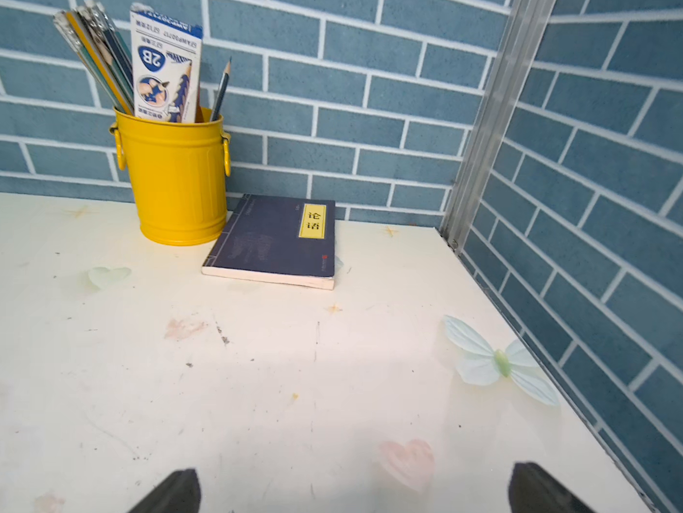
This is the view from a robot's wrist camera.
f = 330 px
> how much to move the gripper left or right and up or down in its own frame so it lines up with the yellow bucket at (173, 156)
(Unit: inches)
6.6 inches left, then 2.2 inches up
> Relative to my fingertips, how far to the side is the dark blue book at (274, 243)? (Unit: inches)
3.3 inches left
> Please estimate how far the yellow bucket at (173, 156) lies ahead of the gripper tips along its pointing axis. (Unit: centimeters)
27.1 centimeters
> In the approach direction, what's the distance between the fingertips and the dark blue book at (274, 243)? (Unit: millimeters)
294 millimeters
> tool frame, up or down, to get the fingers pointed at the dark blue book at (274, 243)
down
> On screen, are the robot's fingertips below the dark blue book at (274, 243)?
yes
